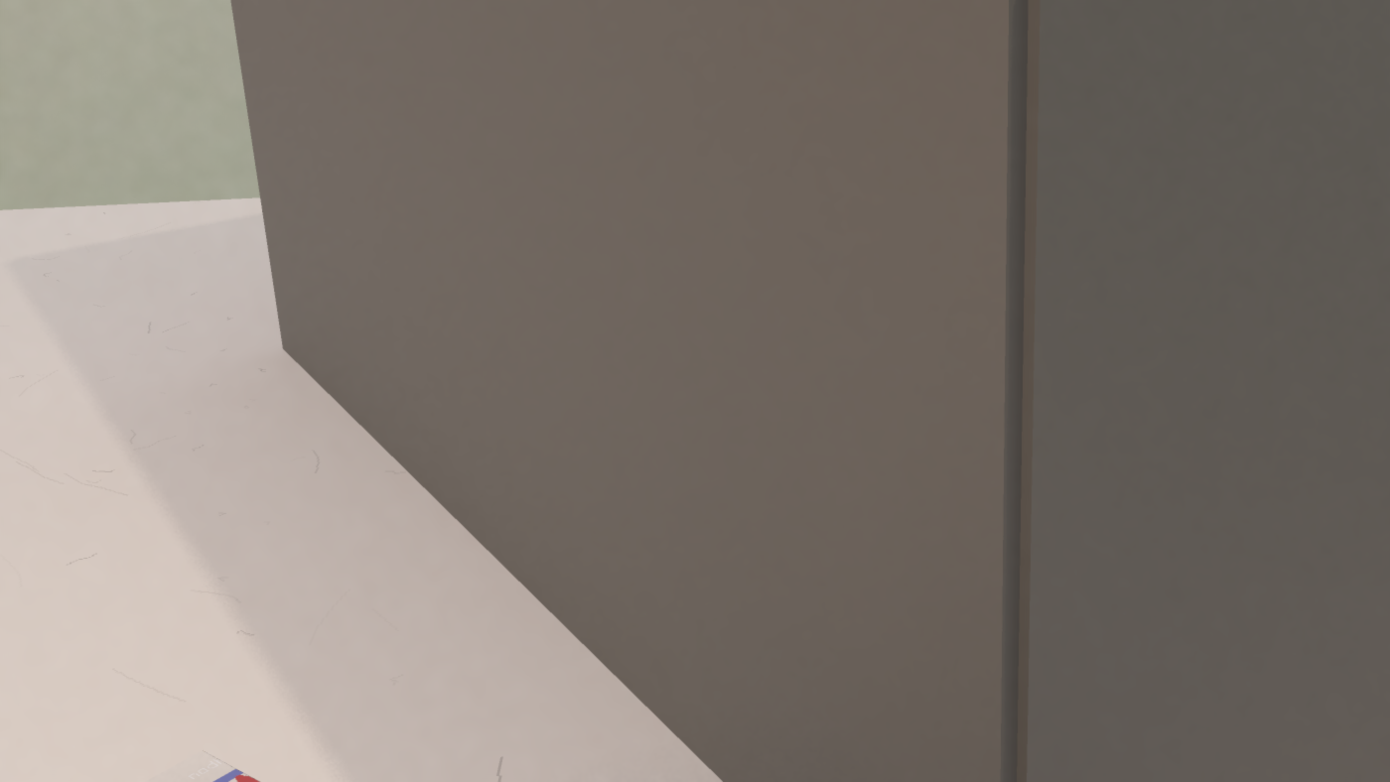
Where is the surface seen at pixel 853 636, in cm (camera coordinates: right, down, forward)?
(3.0, 4.7, 33.8)

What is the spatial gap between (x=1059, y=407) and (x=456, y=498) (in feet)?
0.968

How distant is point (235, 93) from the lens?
2.377 m

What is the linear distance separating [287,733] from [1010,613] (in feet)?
0.711

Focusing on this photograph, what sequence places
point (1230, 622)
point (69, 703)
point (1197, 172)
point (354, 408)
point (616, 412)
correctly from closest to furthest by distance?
point (1197, 172), point (1230, 622), point (616, 412), point (69, 703), point (354, 408)

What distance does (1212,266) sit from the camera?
286 mm

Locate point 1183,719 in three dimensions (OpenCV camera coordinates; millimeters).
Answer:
(87, 59, 317)

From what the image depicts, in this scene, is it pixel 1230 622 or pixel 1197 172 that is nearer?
pixel 1197 172

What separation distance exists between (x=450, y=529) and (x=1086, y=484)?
0.290m

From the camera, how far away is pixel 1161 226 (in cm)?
27.8

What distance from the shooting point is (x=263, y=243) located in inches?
33.10

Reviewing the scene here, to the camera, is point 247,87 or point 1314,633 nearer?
point 1314,633

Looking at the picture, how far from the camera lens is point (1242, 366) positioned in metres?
0.297

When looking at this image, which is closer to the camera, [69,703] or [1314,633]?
[1314,633]

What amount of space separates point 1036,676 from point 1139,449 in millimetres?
41

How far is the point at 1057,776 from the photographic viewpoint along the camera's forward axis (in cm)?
30.6

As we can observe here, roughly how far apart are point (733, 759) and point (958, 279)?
0.526ft

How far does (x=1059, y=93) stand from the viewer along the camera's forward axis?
10.25 inches

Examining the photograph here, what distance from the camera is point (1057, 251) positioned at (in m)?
0.269

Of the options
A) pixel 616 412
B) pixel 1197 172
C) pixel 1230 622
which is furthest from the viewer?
pixel 616 412

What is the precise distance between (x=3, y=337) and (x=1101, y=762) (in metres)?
0.559

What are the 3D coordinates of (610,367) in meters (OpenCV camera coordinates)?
(-0.020, -0.005, 0.413)

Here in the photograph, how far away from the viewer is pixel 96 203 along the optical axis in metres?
2.348
